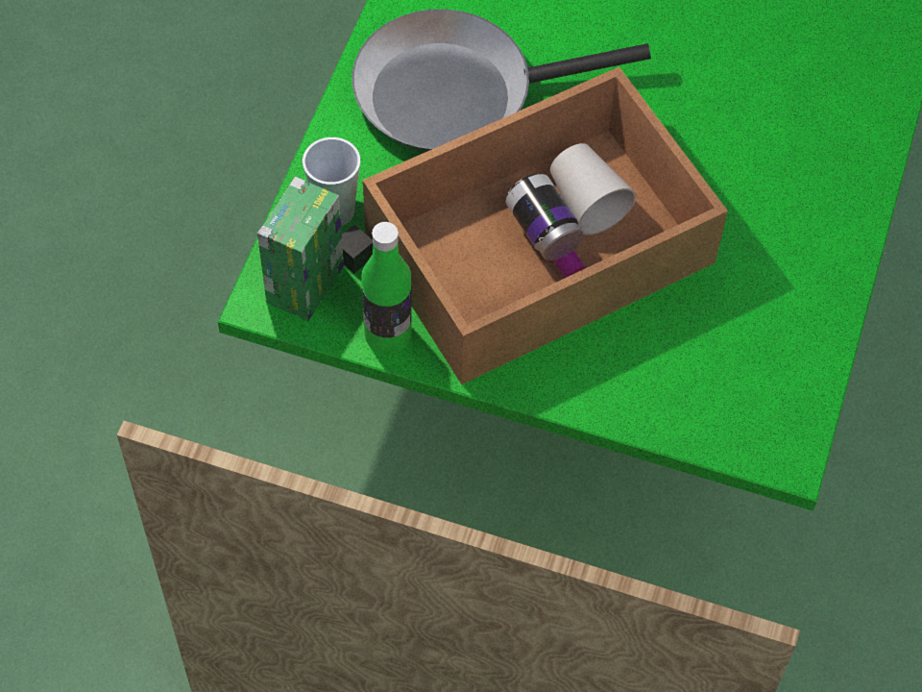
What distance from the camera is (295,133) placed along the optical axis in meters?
3.569

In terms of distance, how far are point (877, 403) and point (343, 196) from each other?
4.012ft

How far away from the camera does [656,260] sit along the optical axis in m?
2.438

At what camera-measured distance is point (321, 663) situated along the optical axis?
2666mm

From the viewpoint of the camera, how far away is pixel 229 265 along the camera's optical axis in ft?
11.222

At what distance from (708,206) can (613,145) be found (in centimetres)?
22.6

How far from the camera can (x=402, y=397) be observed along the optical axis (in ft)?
10.802

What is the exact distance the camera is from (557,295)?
2.374m

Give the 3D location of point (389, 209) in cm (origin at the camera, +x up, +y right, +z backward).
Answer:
(17.1, -8.9, -242.2)

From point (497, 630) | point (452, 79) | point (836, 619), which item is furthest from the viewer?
point (836, 619)

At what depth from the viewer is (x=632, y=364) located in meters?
2.453

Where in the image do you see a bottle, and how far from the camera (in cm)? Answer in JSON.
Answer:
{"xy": [386, 293], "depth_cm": 233.3}

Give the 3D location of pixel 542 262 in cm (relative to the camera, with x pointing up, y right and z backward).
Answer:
(10.8, 10.6, -252.5)

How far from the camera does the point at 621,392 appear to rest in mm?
2432

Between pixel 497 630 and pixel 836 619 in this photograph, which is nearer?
pixel 497 630

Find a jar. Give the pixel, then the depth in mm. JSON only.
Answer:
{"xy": [545, 216], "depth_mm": 2453}

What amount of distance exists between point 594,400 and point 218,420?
1.018m

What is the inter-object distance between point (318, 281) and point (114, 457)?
915 mm

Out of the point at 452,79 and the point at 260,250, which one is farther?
the point at 452,79
